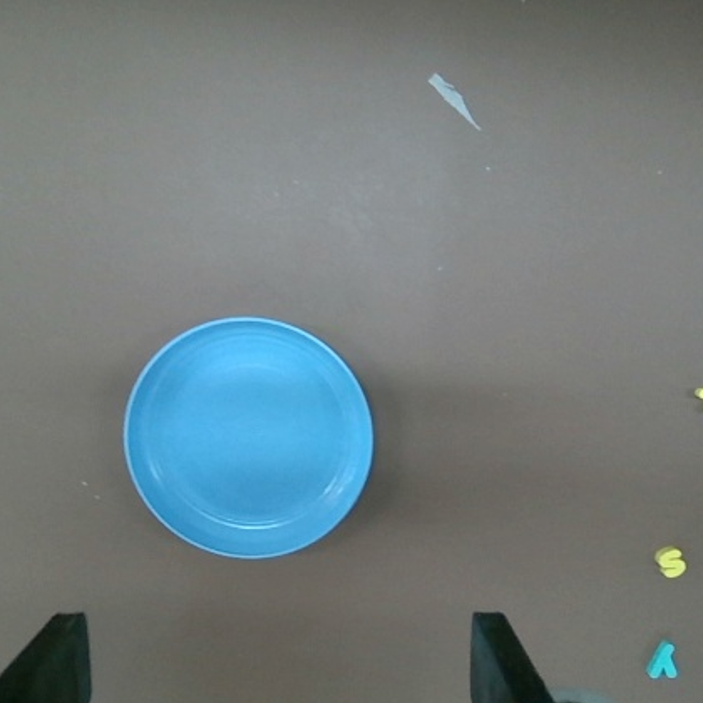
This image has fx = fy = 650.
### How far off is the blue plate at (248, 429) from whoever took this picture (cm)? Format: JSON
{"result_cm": 53.4}

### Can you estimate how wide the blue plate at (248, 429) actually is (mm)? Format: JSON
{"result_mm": 198}

